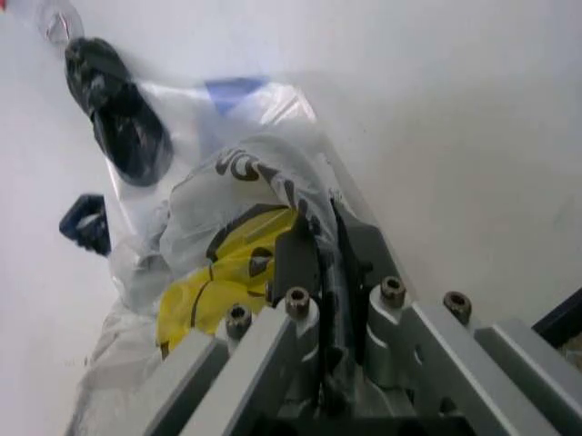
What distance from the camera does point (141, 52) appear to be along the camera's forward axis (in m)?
0.279

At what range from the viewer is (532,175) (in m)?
0.351

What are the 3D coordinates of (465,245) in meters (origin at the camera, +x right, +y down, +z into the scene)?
(0.225, 0.024, 0.372)

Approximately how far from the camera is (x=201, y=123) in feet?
0.936

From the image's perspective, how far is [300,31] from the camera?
0.285 m

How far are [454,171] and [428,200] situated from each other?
0.037 meters

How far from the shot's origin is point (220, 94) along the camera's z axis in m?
0.274

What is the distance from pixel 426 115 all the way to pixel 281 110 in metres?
0.165

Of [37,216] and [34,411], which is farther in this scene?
[34,411]

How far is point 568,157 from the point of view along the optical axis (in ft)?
1.141

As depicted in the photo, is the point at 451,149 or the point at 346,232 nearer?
the point at 346,232

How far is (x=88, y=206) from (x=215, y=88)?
178mm

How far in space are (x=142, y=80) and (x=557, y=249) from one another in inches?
20.74

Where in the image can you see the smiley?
[328,263]

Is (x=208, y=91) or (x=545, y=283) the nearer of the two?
(x=208, y=91)

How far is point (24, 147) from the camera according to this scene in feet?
0.981

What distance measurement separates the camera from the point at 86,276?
34.9 centimetres

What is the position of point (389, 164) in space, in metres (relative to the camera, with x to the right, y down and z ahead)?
(0.115, -0.047, 0.332)
